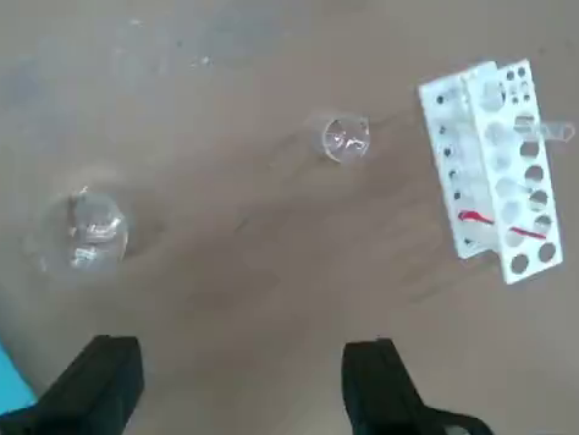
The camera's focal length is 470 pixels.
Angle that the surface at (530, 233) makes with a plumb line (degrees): 85
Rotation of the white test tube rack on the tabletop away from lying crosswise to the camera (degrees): 73
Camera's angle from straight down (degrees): 19
